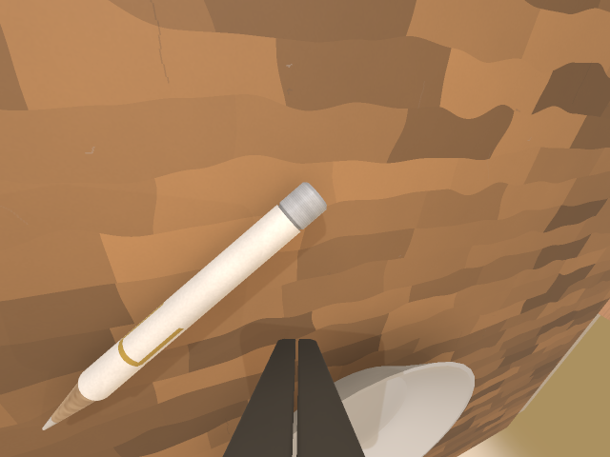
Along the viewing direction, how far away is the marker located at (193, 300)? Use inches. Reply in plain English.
It's about 3.0 in away.

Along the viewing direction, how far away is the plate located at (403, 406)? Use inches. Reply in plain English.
It's about 7.6 in away.

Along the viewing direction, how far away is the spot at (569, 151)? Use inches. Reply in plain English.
It's about 5.1 in away.

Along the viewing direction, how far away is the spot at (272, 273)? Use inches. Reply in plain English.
It's about 3.8 in away.

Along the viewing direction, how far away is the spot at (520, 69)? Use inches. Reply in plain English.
It's about 3.8 in away.

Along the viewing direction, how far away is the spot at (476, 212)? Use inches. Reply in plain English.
It's about 4.9 in away.

